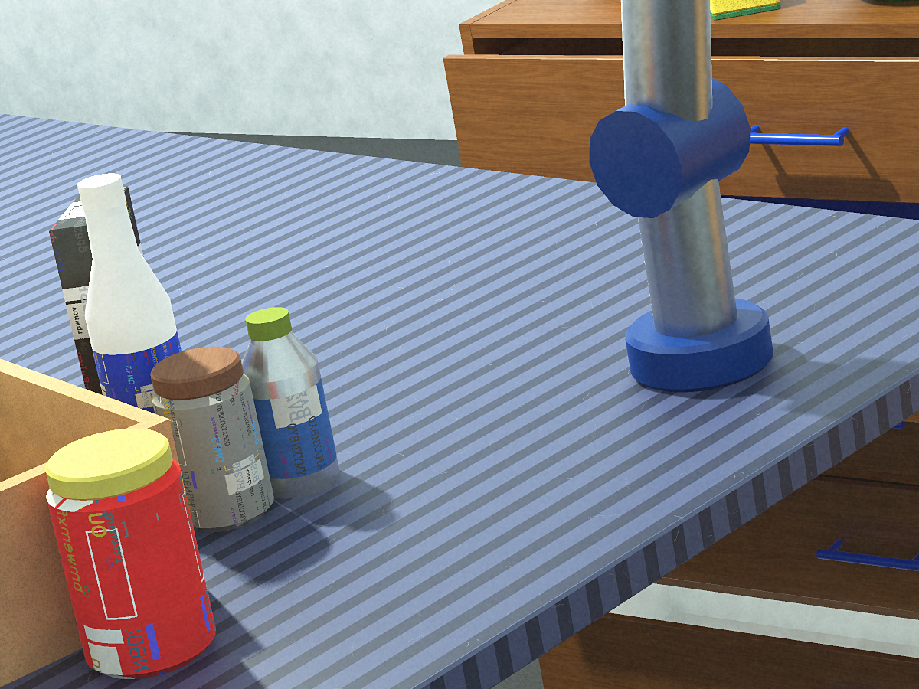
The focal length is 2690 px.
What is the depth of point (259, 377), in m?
1.83
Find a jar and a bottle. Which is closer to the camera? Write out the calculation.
Jar: at (129, 553), depth: about 159.9 cm
Bottle: at (289, 406), depth: about 183.3 cm
Comparison: 159.9 < 183.3
Closer: jar
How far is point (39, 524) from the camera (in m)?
1.65
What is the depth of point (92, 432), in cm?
176.1
